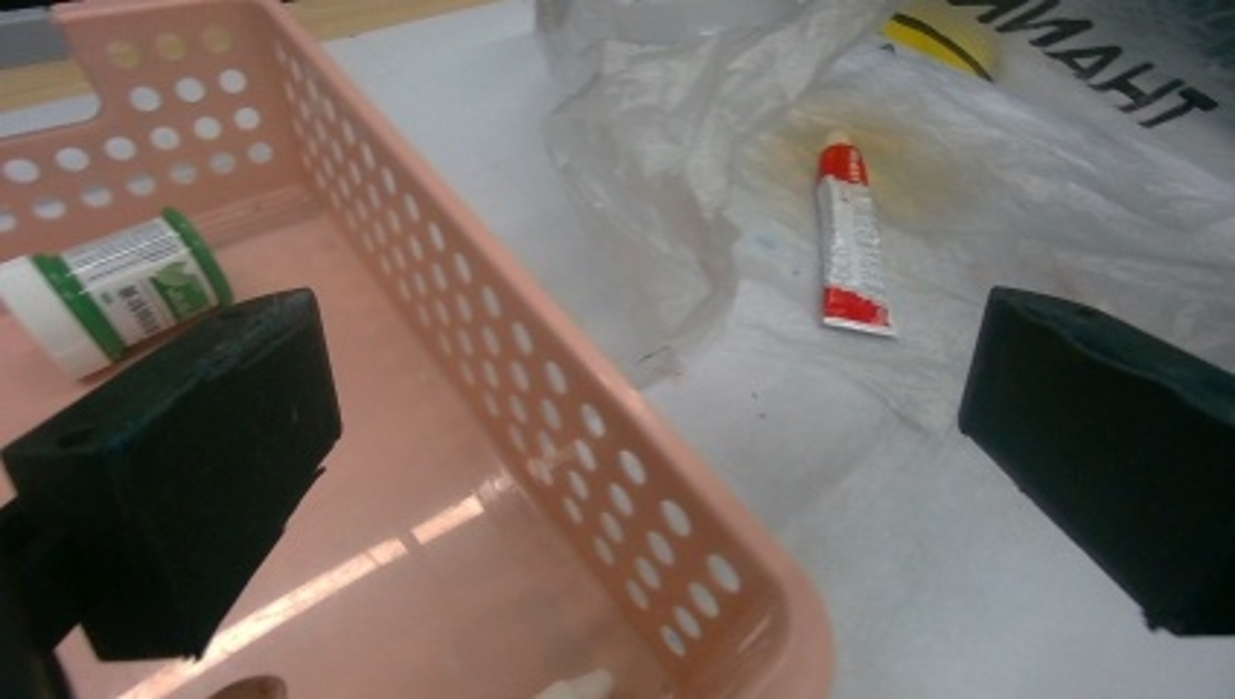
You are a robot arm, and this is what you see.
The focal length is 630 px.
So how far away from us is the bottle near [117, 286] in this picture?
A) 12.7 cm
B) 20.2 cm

B

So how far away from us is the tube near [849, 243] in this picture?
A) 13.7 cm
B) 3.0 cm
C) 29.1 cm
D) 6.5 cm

C

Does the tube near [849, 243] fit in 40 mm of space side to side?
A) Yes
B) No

A

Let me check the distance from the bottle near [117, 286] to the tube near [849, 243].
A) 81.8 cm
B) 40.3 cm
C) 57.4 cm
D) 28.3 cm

D

